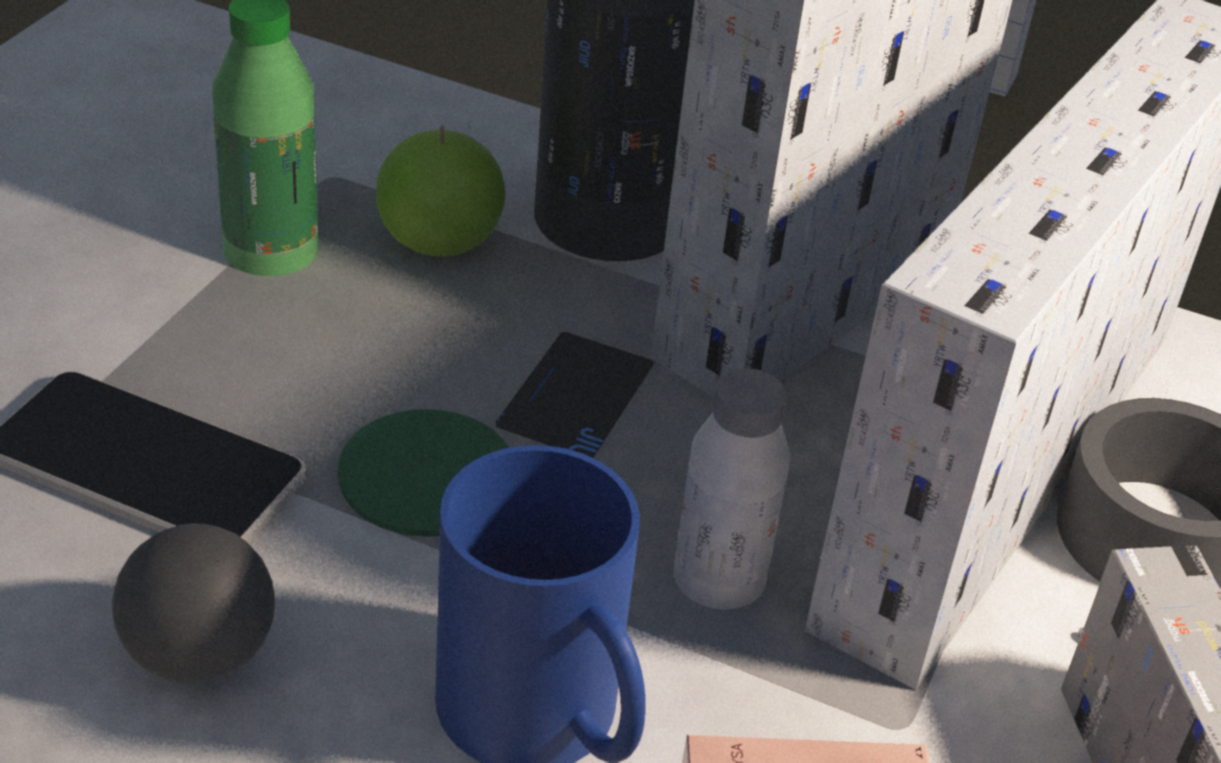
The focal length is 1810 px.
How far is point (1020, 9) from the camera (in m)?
2.56
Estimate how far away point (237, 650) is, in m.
0.74
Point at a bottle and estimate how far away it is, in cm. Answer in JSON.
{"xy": [265, 144], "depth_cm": 93.2}
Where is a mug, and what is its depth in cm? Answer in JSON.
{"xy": [531, 633], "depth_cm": 69.2}
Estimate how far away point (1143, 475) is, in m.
0.91
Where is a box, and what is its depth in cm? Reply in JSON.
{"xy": [1018, 340], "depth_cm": 67.1}
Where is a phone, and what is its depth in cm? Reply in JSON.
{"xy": [145, 459], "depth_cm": 85.8}
